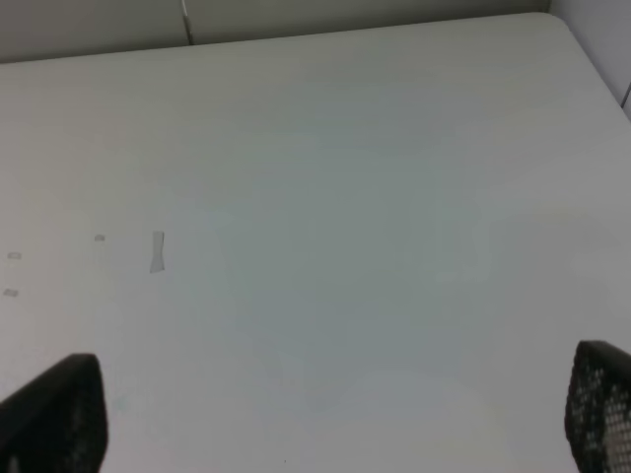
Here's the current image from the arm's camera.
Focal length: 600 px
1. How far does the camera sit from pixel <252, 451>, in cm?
approx. 38.7 cm
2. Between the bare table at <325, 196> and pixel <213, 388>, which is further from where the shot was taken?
the bare table at <325, 196>
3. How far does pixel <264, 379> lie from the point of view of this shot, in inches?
approx. 16.5 in
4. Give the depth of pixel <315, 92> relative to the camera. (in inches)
approx. 24.9 in
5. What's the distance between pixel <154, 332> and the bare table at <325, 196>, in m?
approx. 0.188 m
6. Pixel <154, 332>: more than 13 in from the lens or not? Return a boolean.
true
